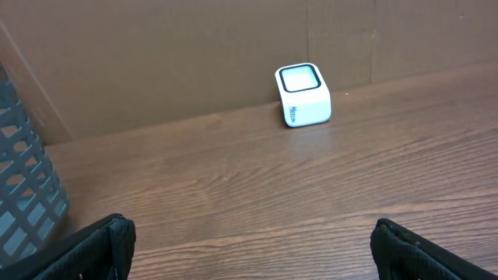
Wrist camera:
Distance of the grey basket near (33, 195) from the gripper fingertips? No need to be exact.
Answer:
around 12 inches
